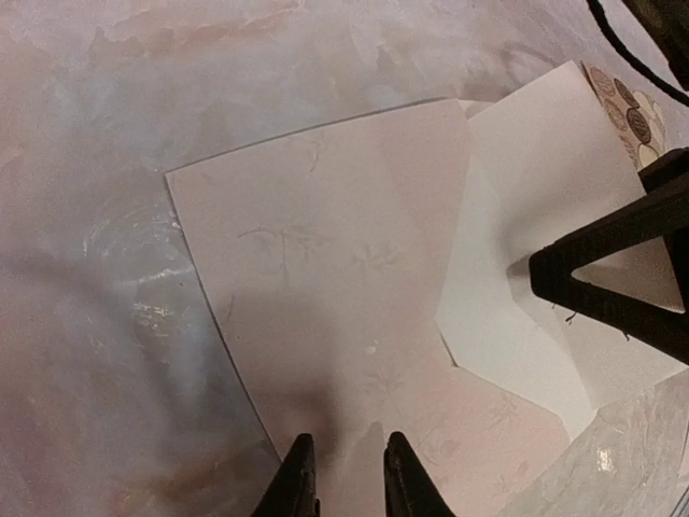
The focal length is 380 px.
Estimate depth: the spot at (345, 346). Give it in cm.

11.4 centimeters.

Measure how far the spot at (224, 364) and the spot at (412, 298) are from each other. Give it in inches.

2.5 inches.

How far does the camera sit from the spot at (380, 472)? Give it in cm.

11.0 centimeters.

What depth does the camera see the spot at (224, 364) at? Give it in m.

0.101 meters.

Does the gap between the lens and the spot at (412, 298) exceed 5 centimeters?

Yes.

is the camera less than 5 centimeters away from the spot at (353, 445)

No.

